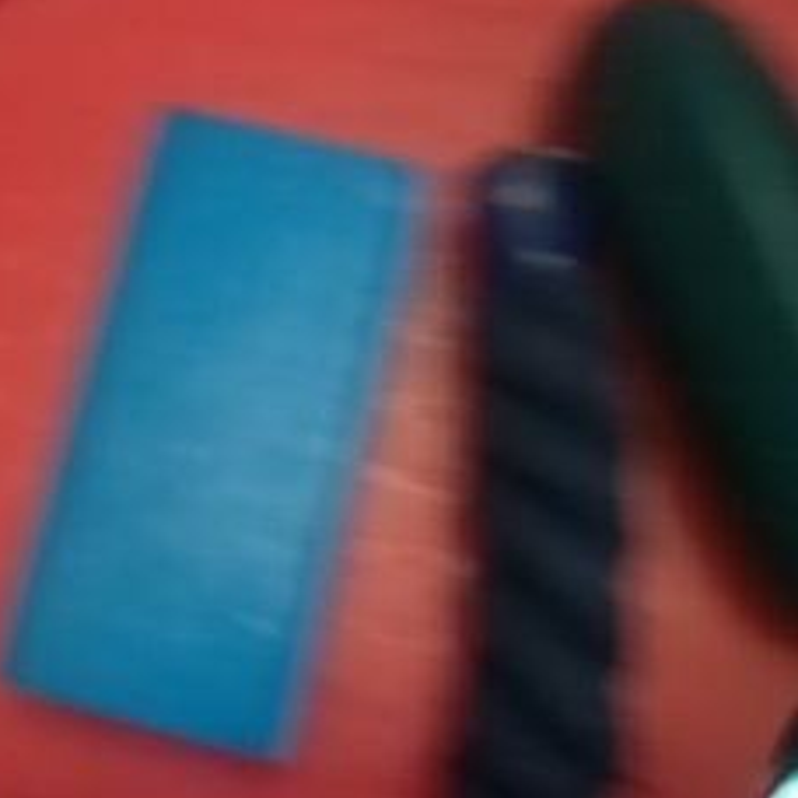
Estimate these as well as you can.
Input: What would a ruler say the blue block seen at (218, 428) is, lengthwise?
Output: Roughly 61mm
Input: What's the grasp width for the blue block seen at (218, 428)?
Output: Roughly 29mm
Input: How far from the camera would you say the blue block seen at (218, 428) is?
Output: Roughly 115mm
